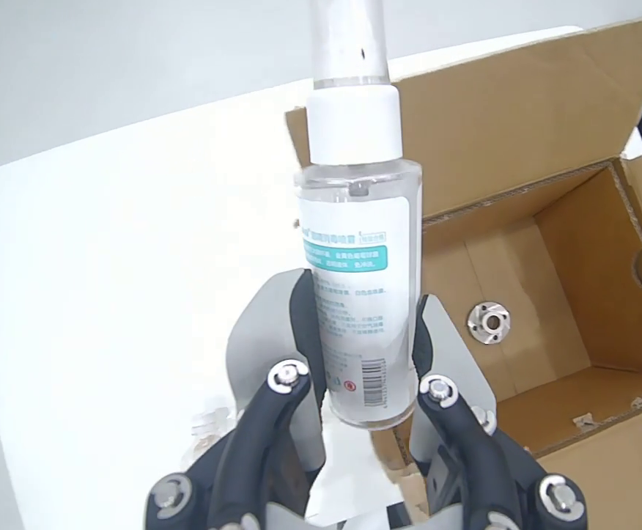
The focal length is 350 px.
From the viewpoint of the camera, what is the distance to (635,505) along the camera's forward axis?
22.4cm

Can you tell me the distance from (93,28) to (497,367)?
5.585 ft

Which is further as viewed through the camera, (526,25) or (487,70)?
(526,25)

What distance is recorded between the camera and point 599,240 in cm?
36.5

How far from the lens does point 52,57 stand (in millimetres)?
1347

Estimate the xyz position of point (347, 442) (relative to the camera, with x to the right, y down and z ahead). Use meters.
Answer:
(0.033, 0.229, 0.431)

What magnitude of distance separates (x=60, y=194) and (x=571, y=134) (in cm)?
62.4

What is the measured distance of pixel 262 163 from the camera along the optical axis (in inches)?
20.33

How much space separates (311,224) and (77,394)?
51.5 cm

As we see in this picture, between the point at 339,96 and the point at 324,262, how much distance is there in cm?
4.5

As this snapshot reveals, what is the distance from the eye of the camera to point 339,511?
414mm

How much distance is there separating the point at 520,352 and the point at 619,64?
1.089 ft

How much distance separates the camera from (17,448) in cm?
46.2

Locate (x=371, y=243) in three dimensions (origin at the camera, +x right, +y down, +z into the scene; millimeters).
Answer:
(15, -6, 102)

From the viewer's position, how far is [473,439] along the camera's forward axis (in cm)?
7.0

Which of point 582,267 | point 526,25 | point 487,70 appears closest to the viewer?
point 487,70

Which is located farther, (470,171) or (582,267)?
(582,267)

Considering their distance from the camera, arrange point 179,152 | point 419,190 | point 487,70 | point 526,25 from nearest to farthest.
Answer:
point 419,190, point 487,70, point 179,152, point 526,25

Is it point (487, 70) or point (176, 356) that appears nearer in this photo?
point (487, 70)

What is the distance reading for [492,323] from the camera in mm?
439

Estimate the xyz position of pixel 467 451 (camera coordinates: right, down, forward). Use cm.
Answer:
(3.1, 4.0, 6.8)

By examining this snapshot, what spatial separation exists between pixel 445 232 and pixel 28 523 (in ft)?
2.13

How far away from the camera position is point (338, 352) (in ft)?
0.39
